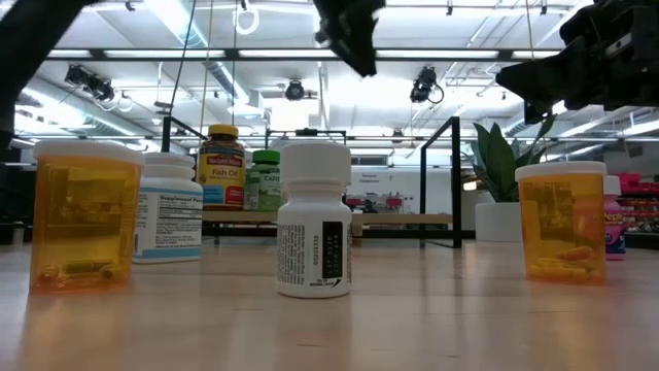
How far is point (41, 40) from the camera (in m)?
0.400
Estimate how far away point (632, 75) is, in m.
0.304
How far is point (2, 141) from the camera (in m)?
0.406
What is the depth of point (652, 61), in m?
0.290
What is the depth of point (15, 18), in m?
0.383
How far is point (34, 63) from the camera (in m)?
0.407
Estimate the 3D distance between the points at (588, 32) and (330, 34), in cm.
33.1
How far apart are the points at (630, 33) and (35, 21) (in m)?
0.612
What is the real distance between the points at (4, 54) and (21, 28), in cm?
3.5
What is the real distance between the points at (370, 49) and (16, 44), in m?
0.428
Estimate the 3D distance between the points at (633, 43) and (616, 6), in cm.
8.9
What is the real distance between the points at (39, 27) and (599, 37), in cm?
63.1
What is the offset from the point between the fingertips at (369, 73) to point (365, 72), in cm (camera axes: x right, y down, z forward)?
-0.5, -0.6, 1.5
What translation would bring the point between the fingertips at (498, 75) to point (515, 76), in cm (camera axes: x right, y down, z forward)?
1.1, 0.6, -1.4
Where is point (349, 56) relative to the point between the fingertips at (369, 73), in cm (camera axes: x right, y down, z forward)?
-3.0, -2.9, 0.5
